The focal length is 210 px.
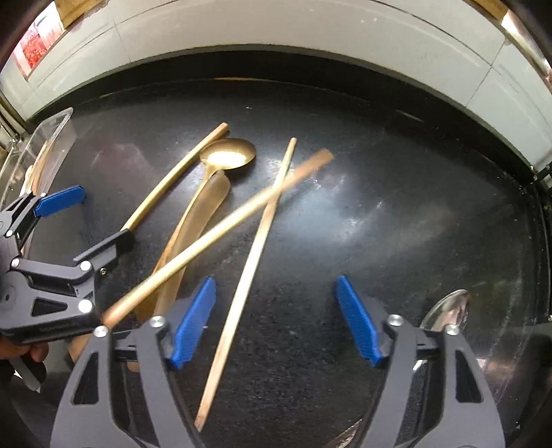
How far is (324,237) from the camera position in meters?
0.133

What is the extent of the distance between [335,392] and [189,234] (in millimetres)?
137

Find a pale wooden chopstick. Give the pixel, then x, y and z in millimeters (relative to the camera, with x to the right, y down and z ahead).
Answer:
[248,275], at (-17, 29, 123)

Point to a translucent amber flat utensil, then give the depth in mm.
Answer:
[196, 220], 127 mm

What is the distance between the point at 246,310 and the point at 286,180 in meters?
0.088

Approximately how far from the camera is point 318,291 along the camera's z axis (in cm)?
12.2

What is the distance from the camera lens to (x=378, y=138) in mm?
163

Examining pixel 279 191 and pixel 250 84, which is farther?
pixel 250 84

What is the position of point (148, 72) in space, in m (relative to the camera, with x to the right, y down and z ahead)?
(-0.174, -0.209, 0.188)

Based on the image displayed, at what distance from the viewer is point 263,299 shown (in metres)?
0.120

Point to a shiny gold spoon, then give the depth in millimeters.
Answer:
(229, 155), 149 millimeters

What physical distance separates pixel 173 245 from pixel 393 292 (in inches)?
5.67

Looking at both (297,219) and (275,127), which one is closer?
(297,219)

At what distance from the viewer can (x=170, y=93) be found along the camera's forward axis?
191mm

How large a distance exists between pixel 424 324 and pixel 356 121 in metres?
0.178

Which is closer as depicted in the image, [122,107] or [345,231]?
[345,231]

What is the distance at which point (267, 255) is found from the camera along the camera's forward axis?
129 millimetres

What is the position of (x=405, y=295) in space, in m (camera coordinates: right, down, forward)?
(0.086, 0.047, 0.119)

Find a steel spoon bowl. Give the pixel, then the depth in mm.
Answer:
(448, 310), 98 mm

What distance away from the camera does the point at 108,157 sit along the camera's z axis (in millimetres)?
161

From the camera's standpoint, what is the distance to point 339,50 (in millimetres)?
152
